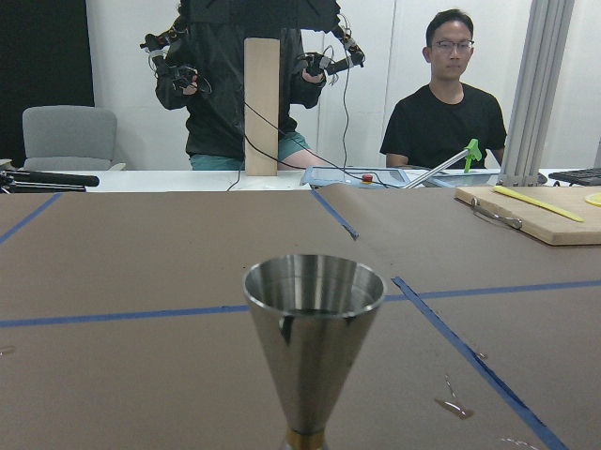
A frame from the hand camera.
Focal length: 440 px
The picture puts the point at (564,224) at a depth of 22.0 inches.
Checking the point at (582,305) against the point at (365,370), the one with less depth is the point at (365,370).
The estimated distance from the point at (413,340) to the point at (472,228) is 12.4 inches.
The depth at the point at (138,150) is 96.6 inches.
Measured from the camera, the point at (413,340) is 12.9 inches away.
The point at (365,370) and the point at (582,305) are 9.2 inches apart.
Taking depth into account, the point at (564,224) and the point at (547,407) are 14.5 inches apart.
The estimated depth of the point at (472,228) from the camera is 23.3 inches.
